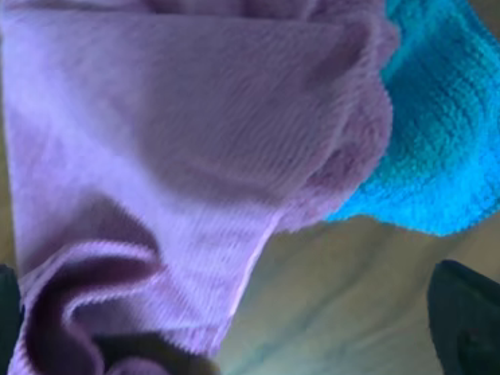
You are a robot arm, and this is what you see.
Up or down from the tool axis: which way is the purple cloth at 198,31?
up
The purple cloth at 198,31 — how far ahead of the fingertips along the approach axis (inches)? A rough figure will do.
2
